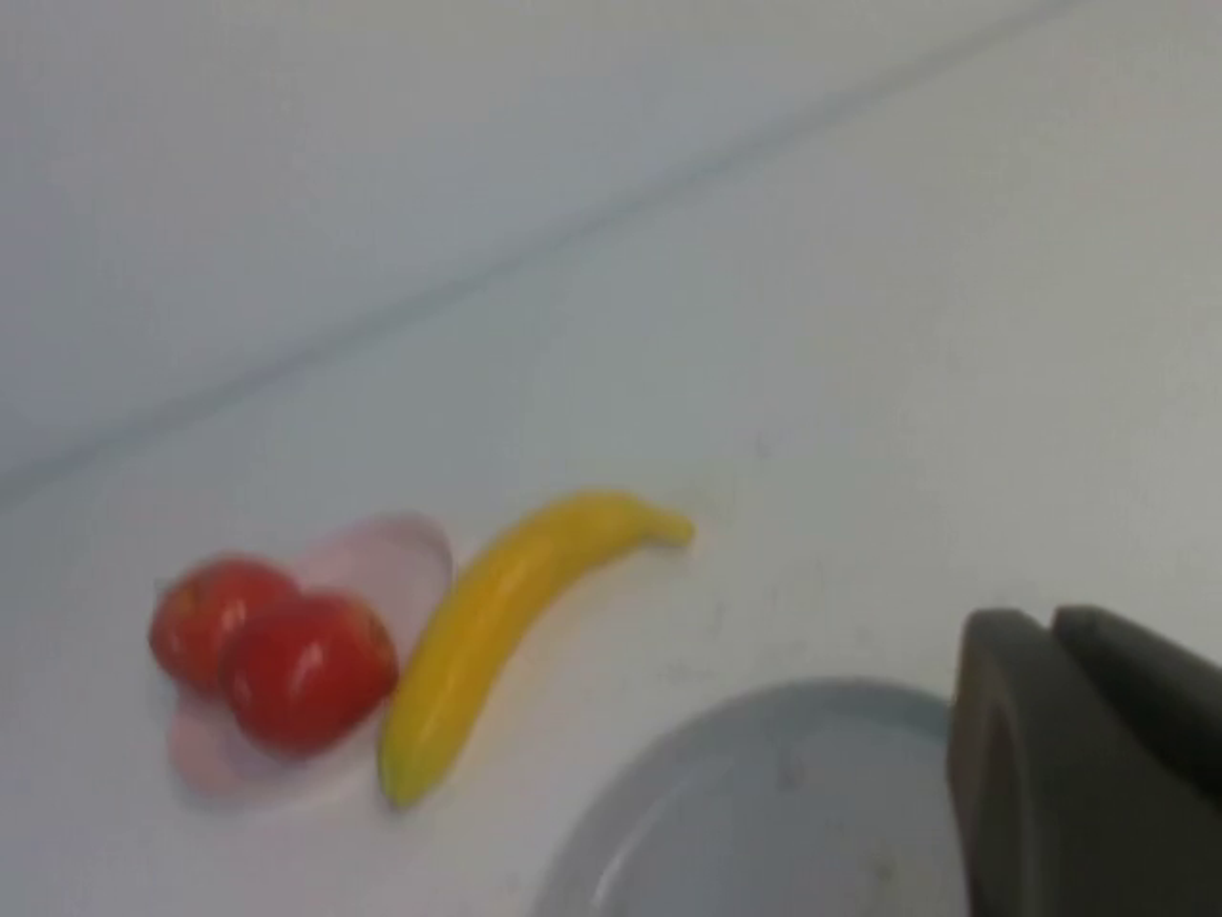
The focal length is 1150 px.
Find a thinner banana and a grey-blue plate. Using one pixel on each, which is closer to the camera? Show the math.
Thinner banana: pixel (501, 621), depth ≈ 53.1 cm
Grey-blue plate: pixel (764, 822), depth ≈ 41.5 cm
Depths: 41.5 < 53.1
Answer: grey-blue plate
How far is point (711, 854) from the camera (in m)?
0.419
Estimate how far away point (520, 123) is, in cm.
78.1
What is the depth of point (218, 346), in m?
0.945
